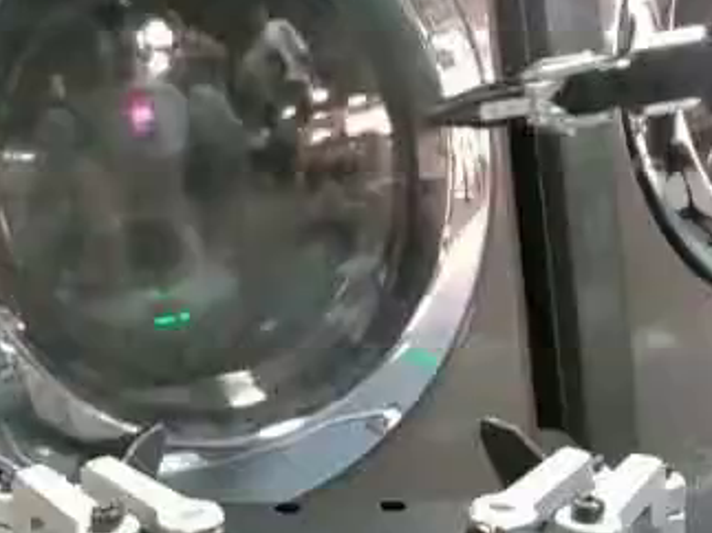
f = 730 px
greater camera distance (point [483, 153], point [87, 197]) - Point [483, 153]
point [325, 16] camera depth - 60.7 cm
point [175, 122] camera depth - 57.6 cm
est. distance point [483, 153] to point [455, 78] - 6.9 cm
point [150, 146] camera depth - 56.7 cm
